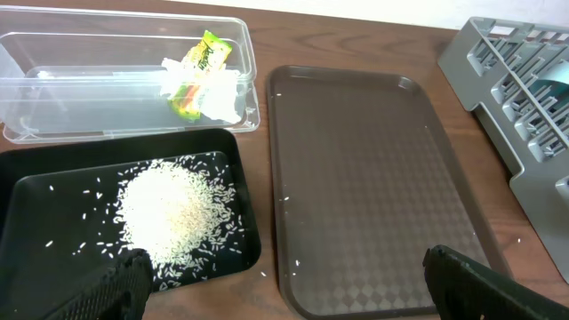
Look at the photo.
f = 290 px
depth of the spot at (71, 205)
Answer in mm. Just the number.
334
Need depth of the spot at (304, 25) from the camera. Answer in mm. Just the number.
622
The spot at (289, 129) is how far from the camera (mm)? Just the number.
454
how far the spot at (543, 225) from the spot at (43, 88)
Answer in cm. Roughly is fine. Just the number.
67
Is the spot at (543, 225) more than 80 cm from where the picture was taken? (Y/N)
N.
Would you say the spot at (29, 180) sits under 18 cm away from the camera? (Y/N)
N.
